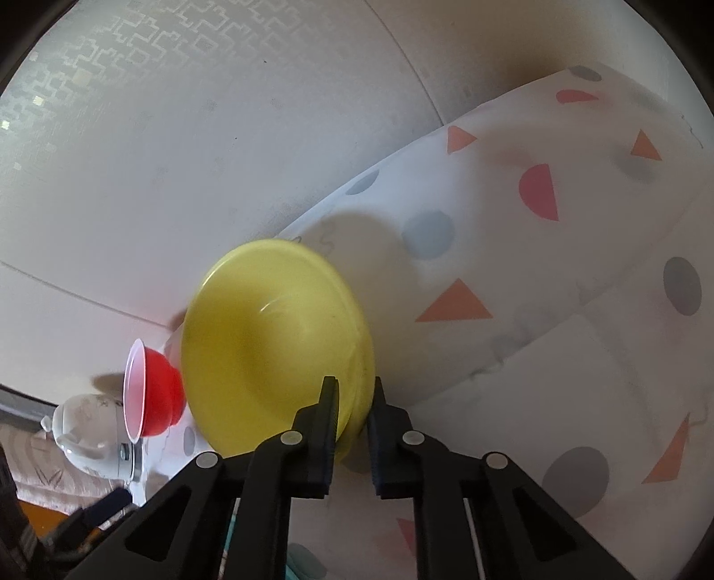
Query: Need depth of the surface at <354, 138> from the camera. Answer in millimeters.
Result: 194 millimeters
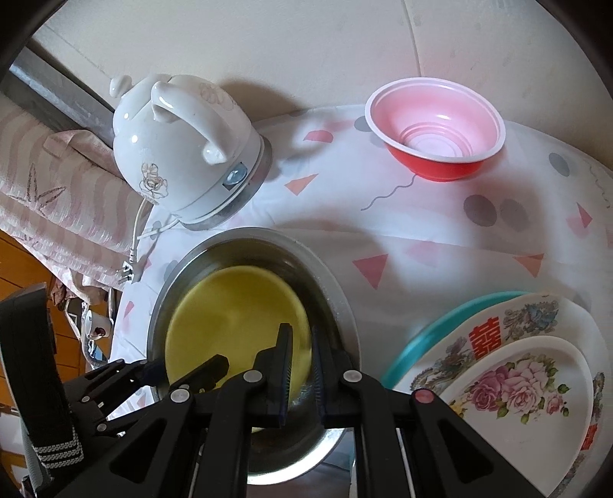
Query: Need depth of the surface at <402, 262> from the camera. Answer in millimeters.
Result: 159 millimeters
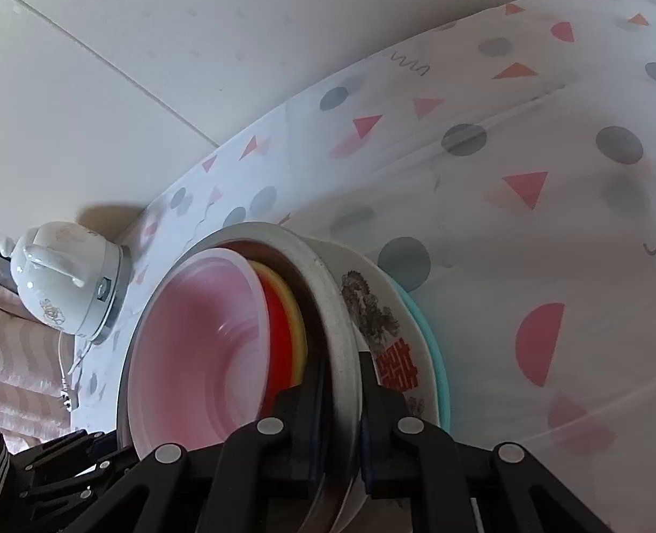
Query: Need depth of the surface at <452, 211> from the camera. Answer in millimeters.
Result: 175 millimeters
